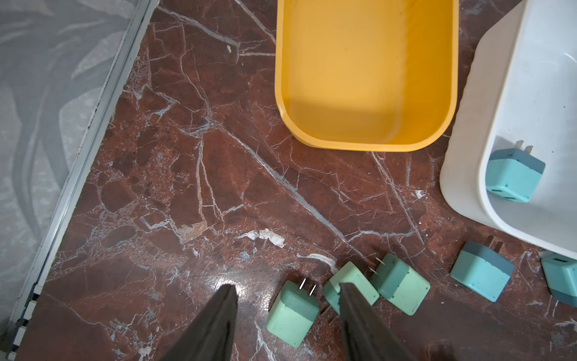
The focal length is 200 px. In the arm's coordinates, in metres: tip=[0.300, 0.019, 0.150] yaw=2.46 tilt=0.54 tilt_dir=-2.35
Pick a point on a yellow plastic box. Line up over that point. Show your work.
Yellow plastic box: pixel (365, 77)
Spot straight below the gripper: (281, 233)
Offset right in the image ≈ 0.101 m
Offset up in the image ≈ 0.172 m
Image right, in the arm's axes = (cos(yaw), sin(yaw)) = (cos(2.46), sin(2.46)) = (-0.777, 0.630)
Image up, in the arm's axes = (-sin(yaw), cos(yaw)) = (-0.630, -0.777)
Move = offset right · image right + offset up · image up = 0.101 · (-0.777, 0.630) + 0.172 · (-0.630, -0.777) = (-0.187, -0.070) m
New position = tip + move = (0.300, 0.019) + (-0.187, -0.070) = (0.113, -0.051) m
Length of the move = √((-0.187)² + (-0.070)²) = 0.200 m
Lined up before the move (within 0.02 m)? 0.200 ≥ 0.02, so no
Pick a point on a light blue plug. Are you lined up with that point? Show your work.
Light blue plug: pixel (515, 169)
Spot straight below the gripper: (281, 233)
Offset right in the image ≈ 0.253 m
Offset up in the image ≈ 0.065 m
Image right, in the arm's axes = (cos(yaw), sin(yaw)) = (cos(2.46), sin(2.46)) = (-0.777, 0.630)
Image up, in the arm's axes = (-sin(yaw), cos(yaw)) = (-0.630, -0.777)
Move = offset right · image right + offset up · image up = 0.253 · (-0.777, 0.630) + 0.065 · (-0.630, -0.777) = (-0.238, 0.109) m
New position = tip + move = (0.300, 0.019) + (-0.238, 0.109) = (0.062, 0.128) m
Length of the move = √((-0.238)² + 0.109²) = 0.262 m
Lined up (within 0.02 m)? 0.262 ≥ 0.02, so no
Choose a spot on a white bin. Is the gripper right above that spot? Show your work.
White bin: pixel (520, 95)
Spot straight below the gripper: (281, 233)
Offset right in the image ≈ 0.295 m
Offset up in the image ≈ 0.153 m
Image right, in the arm's axes = (cos(yaw), sin(yaw)) = (cos(2.46), sin(2.46)) = (-0.777, 0.630)
Image up, in the arm's axes = (-sin(yaw), cos(yaw)) = (-0.630, -0.777)
Move = offset right · image right + offset up · image up = 0.295 · (-0.777, 0.630) + 0.153 · (-0.630, -0.777) = (-0.326, 0.067) m
New position = tip + move = (0.300, 0.019) + (-0.326, 0.067) = (-0.026, 0.086) m
Length of the move = √((-0.326)² + 0.067²) = 0.333 m
Lined up (within 0.02 m)? 0.333 ≥ 0.02, so no
